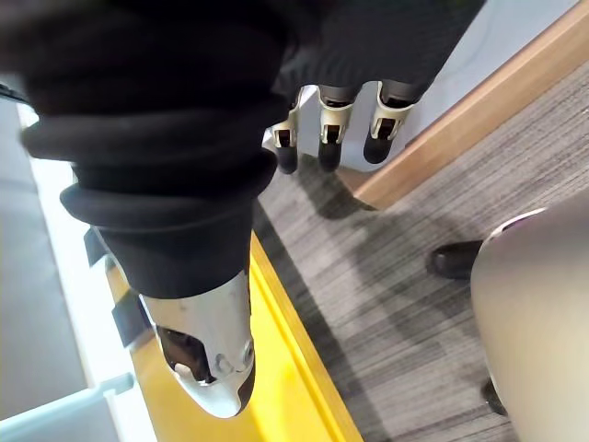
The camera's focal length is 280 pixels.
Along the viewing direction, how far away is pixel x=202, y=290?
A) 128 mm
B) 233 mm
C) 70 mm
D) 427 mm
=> C) 70 mm
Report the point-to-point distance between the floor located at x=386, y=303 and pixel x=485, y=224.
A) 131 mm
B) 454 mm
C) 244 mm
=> C) 244 mm
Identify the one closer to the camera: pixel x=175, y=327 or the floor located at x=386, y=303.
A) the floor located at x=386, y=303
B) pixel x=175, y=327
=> B) pixel x=175, y=327
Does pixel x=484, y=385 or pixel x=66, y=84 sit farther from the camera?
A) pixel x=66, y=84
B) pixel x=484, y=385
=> B) pixel x=484, y=385
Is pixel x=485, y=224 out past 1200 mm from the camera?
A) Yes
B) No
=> B) No
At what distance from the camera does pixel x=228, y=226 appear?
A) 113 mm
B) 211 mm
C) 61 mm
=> C) 61 mm
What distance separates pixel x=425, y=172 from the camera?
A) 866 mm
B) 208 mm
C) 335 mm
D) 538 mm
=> D) 538 mm
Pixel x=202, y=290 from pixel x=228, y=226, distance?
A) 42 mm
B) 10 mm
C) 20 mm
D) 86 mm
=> C) 20 mm
